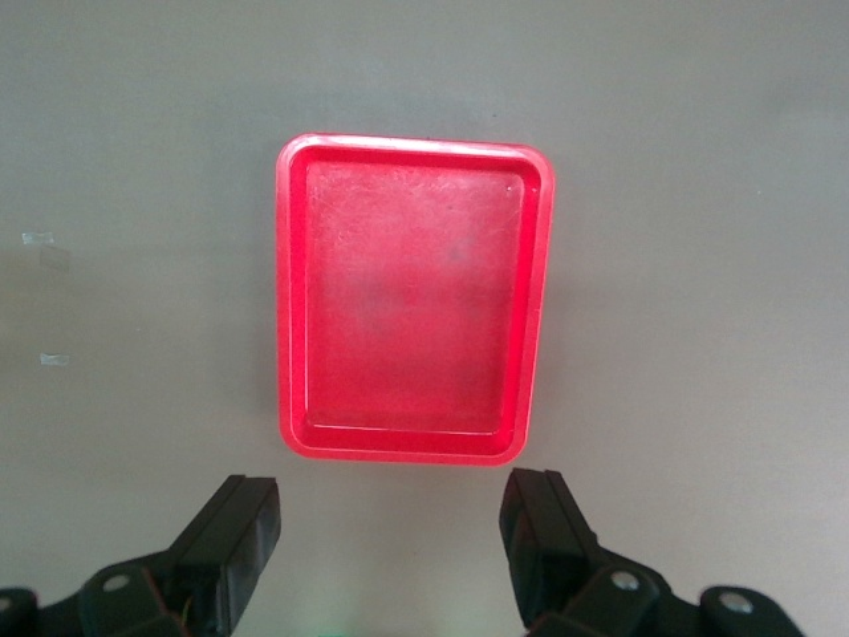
**Question:** Do you know how wide the red tray is, in millimeters?
**Answer:** About 262 mm.

